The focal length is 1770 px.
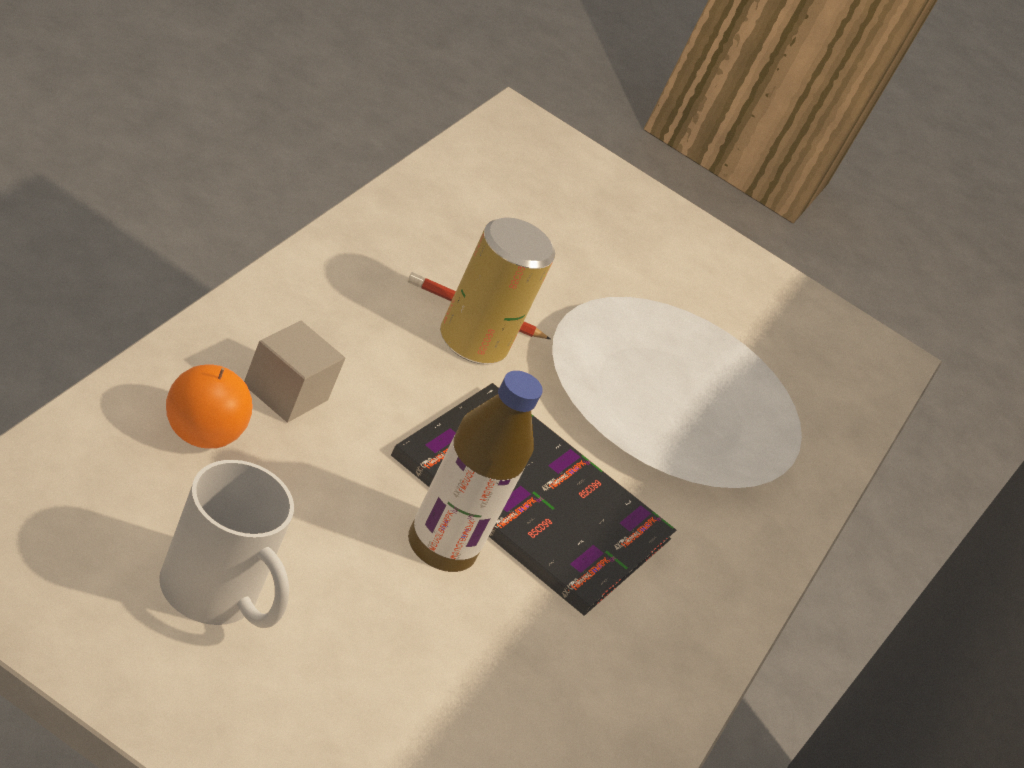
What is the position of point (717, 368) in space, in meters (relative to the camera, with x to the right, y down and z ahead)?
(0.197, -0.015, 1.703)

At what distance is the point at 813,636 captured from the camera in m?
2.435

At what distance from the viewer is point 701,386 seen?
1678 mm

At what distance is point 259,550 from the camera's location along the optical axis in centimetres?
121.2

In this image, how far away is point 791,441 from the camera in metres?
1.639

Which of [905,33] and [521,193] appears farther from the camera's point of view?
[905,33]

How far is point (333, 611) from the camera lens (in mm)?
1305

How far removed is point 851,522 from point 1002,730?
157.2cm

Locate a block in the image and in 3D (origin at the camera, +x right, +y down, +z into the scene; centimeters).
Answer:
(294,371), at (-17.3, -1.0, 140.8)

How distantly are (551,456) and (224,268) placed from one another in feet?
3.801

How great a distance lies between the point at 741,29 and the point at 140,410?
78.09 inches

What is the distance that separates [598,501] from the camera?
4.879ft

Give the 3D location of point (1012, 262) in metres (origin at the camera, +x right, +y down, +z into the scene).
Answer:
(0.977, -0.237, 3.460)

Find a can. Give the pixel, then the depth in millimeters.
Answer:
(497, 290), 1527 millimeters

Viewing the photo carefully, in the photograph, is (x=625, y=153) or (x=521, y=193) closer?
(x=521, y=193)

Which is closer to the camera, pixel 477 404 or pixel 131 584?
pixel 131 584

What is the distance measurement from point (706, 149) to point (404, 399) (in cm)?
186.1

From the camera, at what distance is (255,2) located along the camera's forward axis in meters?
3.129

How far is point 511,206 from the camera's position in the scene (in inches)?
70.59
